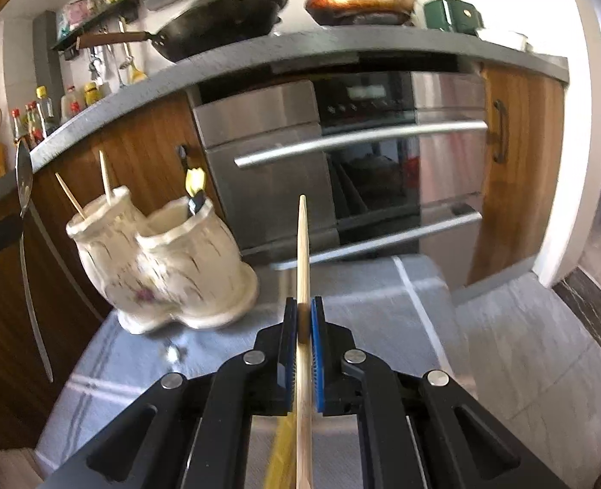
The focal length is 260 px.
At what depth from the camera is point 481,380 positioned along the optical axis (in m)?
0.544

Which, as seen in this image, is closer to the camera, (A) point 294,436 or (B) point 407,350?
(A) point 294,436

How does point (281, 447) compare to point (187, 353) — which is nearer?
point (281, 447)

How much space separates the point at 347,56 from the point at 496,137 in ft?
1.265

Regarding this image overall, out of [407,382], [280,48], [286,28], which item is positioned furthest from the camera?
[286,28]

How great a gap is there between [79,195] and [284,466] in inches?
22.62

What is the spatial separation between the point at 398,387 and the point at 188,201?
23.5cm

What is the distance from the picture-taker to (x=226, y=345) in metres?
0.238

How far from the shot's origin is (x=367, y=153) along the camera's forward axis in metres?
0.453

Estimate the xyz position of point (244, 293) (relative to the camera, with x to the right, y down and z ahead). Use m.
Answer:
(-0.057, 0.049, 0.258)

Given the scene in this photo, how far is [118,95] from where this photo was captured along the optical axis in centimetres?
30.1

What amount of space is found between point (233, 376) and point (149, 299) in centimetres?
20.9

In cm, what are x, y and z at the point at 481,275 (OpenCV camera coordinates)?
(57.8, 10.1, 69.5)

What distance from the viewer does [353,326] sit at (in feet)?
0.755

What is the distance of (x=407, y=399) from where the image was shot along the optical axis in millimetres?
64

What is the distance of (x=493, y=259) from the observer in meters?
0.669

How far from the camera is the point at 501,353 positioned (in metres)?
0.581

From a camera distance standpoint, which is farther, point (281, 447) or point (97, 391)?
point (97, 391)

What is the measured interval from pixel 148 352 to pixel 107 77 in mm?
1047

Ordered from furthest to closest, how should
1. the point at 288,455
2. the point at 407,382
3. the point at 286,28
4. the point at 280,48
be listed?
the point at 286,28, the point at 280,48, the point at 288,455, the point at 407,382

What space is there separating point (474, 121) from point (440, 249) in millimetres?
326

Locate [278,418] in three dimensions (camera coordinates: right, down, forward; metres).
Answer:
(-0.017, 0.133, 0.170)

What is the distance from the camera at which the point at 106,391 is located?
0.641 ft
